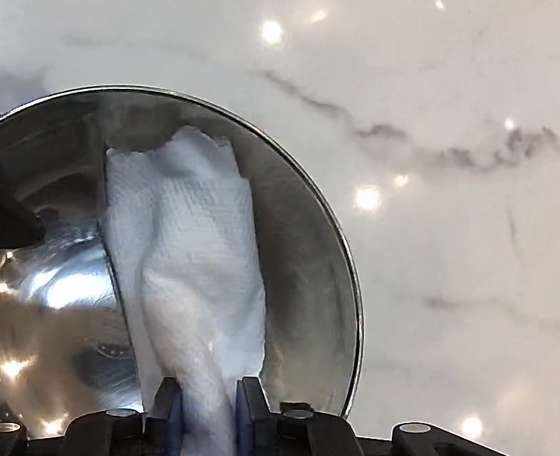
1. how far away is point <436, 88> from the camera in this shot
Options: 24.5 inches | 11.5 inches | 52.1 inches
11.5 inches
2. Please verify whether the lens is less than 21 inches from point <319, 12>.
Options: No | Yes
Yes
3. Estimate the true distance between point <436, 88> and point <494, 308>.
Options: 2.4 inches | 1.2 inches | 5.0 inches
5.0 inches
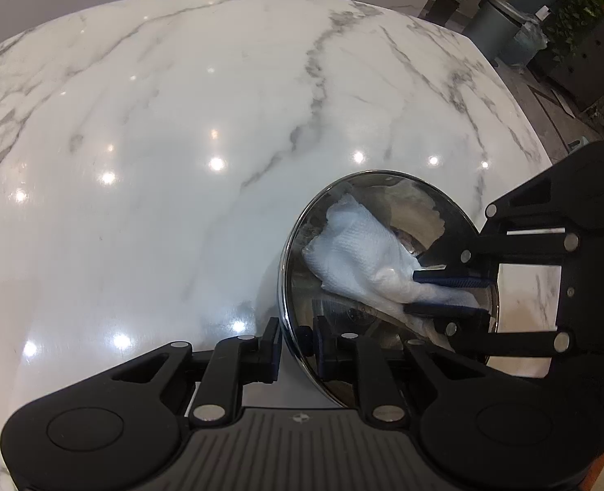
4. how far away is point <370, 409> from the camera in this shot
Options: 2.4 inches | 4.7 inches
2.4 inches
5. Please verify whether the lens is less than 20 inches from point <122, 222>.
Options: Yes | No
Yes
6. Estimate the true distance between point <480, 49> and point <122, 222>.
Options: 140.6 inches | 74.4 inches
74.4 inches
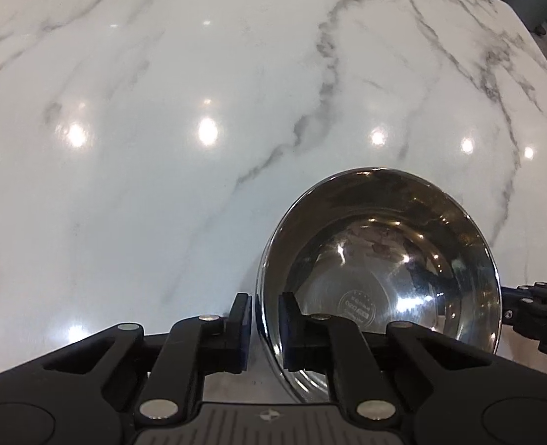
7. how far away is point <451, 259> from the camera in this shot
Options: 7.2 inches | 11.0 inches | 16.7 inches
7.2 inches
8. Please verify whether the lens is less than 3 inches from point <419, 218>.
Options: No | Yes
No
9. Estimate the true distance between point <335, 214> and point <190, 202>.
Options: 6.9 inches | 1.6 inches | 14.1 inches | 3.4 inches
3.4 inches
